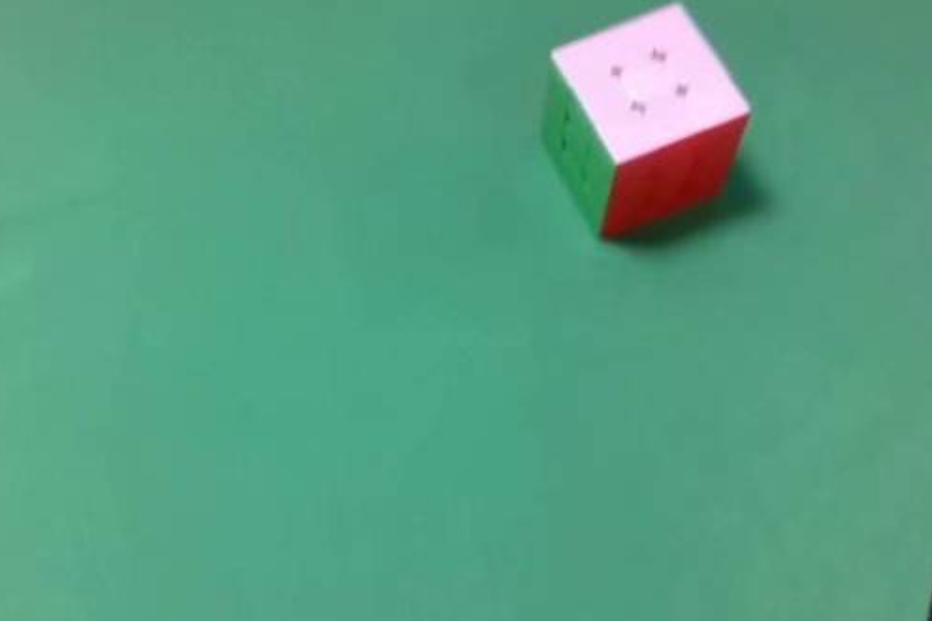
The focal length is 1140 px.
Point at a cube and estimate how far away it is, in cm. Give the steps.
Location: (646, 119)
Opposite edges: (553, 157), (734, 81)
Size in pixels = √((734 − 553)² + (157 − 81)²) = 196 px
Real size ≈ 7.4 cm
Distance from the camera = focal length × real size ÷ size in pixels = 1140 × 7.4 ÷ 196 = 43.0 cm
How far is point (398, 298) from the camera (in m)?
0.446
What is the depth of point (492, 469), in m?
0.417
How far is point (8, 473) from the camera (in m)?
0.421
